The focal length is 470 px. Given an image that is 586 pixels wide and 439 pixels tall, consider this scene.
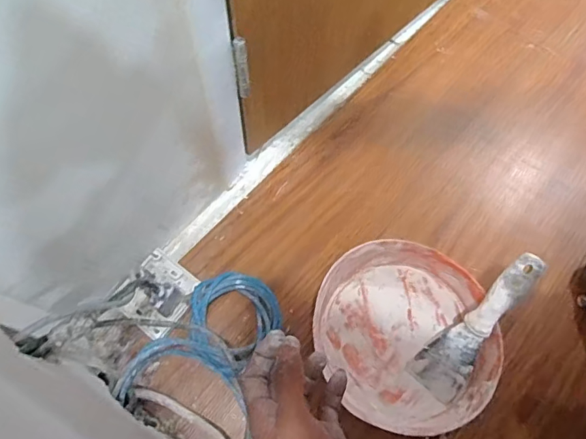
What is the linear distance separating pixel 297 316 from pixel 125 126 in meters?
0.306

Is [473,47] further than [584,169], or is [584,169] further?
[473,47]

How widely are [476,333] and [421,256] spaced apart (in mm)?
105

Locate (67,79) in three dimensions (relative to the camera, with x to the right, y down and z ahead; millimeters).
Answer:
(-165, -102, 333)

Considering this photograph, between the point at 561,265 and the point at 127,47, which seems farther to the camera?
the point at 561,265

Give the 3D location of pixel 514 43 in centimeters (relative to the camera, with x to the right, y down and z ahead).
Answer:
(36.8, -29.2, 76.4)

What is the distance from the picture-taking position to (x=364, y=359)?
0.566 metres

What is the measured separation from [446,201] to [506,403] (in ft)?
0.860

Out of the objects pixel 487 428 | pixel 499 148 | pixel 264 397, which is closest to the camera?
pixel 264 397

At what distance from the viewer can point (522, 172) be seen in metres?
0.674

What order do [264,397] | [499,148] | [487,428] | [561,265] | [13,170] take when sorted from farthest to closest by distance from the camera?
[499,148], [561,265], [487,428], [264,397], [13,170]

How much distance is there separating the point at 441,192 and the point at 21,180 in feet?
1.714

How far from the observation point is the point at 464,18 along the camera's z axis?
0.780 meters

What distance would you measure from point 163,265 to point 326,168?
0.260 meters

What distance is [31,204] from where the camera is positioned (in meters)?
0.383

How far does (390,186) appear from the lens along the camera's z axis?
667 mm

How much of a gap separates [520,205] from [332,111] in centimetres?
30.1

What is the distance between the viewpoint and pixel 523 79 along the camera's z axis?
2.435 feet

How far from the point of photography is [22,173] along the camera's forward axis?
358 millimetres

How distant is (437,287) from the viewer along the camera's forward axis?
598mm

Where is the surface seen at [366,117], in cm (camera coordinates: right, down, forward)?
(11.1, -15.4, 69.3)

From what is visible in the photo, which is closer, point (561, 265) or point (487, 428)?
point (487, 428)

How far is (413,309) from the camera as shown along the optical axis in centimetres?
59.3
